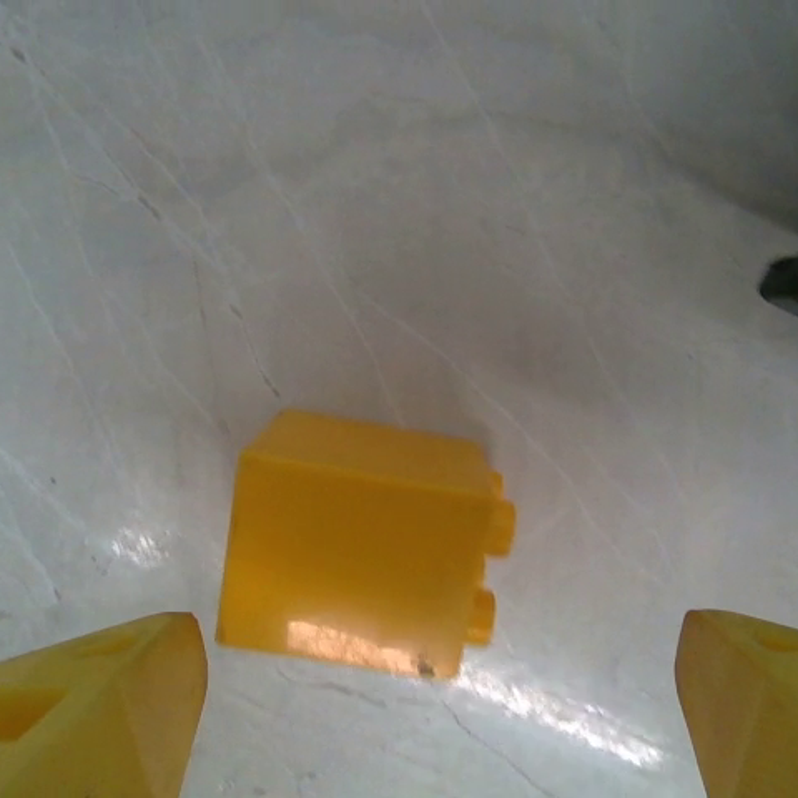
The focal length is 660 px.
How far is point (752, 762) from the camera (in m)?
0.073
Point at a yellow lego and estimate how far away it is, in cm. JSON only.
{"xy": [361, 544], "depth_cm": 9.7}
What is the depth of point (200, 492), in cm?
12.8
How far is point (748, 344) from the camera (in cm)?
12.5
